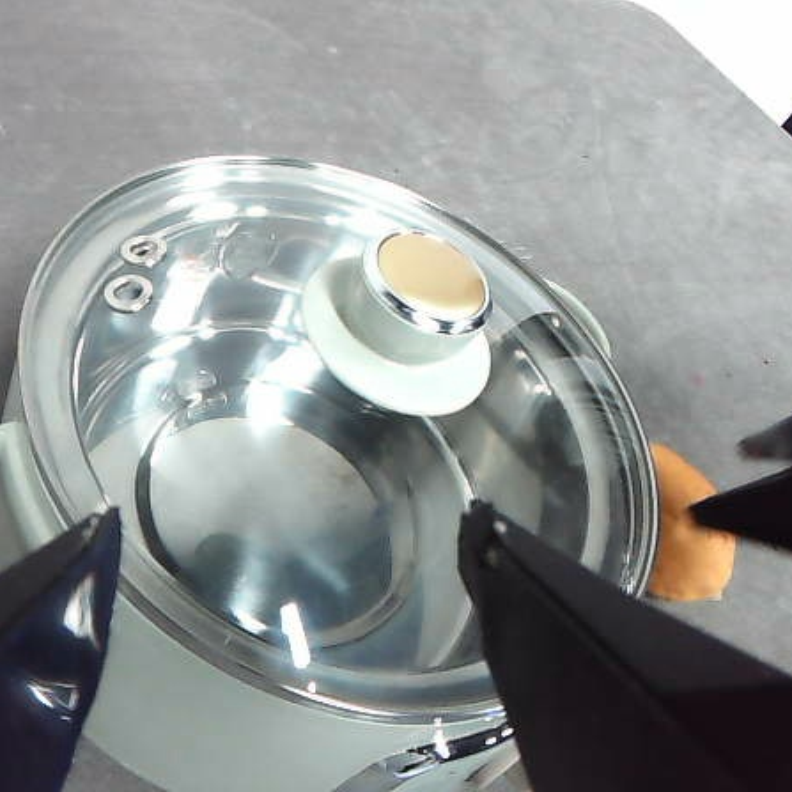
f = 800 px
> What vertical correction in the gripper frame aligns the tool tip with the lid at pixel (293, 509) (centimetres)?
13.2 down
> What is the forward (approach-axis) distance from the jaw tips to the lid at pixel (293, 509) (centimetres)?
23.2
